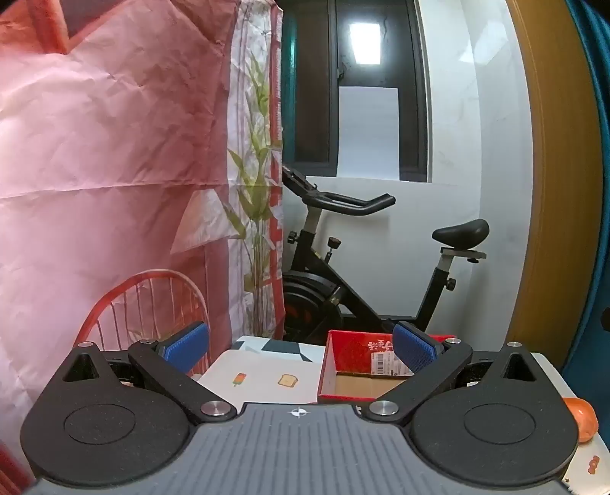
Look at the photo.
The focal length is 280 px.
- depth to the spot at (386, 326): 97.9 centimetres
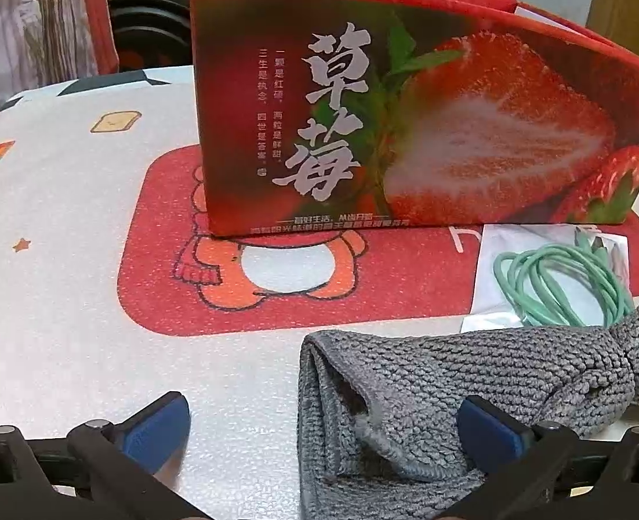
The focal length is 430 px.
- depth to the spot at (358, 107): 18.8 centimetres
